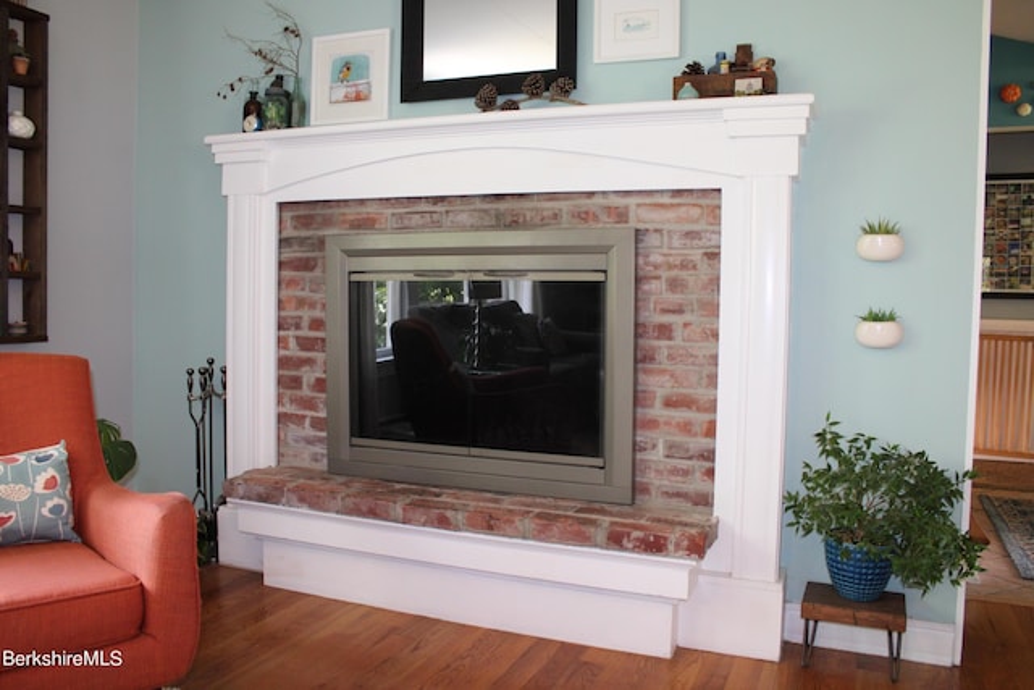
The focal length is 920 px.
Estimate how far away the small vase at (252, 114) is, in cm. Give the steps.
Opposite edges: (252, 90), (252, 131)
True span ≈ 15.2 cm
Apparent span = 131 - 90 = 41 px
Distance from the camera = focal length * true span / apparent span = 920 * 15.2 / 41 = 341.1 cm
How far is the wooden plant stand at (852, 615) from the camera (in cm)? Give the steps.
Opposite edges: (800, 614), (906, 630)
True span ≈ 30.0 cm
Apparent span = sqrt((906 - 800)^2 + (630 - 614)^2) = 107 px
Distance from the camera = focal length * true span / apparent span = 920 * 30.0 / 107 = 257.9 cm
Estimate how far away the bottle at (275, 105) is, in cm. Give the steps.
Opposite edges: (277, 74), (277, 129)
True span ≈ 19.9 cm
Apparent span = 129 - 74 = 55 px
Distance from the camera = focal length * true span / apparent span = 920 * 19.9 / 55 = 332.9 cm
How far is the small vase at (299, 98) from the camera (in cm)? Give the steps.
Opposite edges: (298, 76), (298, 127)
True span ≈ 19.0 cm
Apparent span = 127 - 76 = 51 px
Distance from the camera = focal length * true span / apparent span = 920 * 19.0 / 51 = 342.7 cm
